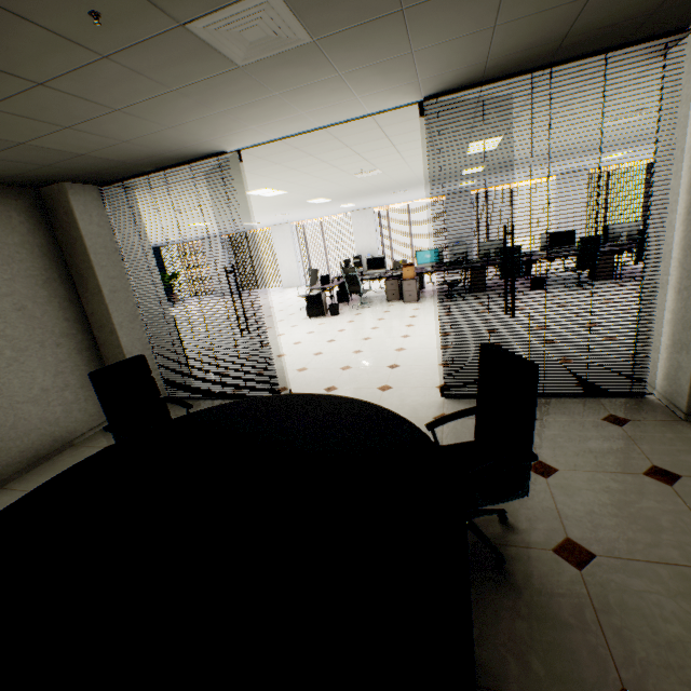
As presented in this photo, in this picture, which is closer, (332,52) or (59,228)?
(332,52)

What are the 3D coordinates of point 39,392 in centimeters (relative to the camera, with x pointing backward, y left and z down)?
(-396, 351, 54)

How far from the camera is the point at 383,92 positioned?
2840 mm

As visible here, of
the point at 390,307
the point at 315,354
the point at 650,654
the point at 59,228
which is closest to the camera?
the point at 650,654

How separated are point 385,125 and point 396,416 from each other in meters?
3.20

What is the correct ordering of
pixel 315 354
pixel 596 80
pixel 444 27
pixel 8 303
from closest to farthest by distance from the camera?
pixel 444 27 → pixel 596 80 → pixel 8 303 → pixel 315 354

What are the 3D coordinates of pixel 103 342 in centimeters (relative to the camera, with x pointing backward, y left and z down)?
(-459, 322, -4)

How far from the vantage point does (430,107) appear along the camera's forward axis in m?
3.38

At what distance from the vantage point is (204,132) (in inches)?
122

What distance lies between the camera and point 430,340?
6.07m

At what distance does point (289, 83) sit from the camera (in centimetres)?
243

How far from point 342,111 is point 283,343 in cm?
486

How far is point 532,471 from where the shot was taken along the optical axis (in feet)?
8.77

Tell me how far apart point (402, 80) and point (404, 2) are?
97 cm

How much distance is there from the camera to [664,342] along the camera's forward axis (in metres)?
3.21

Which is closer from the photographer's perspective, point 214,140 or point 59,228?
point 214,140

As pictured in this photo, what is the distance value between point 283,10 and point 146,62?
85cm

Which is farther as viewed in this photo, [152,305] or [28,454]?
[152,305]

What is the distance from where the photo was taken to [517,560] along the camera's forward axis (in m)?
2.00

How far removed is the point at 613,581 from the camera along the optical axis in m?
1.82

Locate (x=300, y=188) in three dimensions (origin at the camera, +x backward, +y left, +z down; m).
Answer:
(-6.96, 0.90, -3.17)

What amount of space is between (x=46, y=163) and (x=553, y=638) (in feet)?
17.0

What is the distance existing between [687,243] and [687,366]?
1017 millimetres
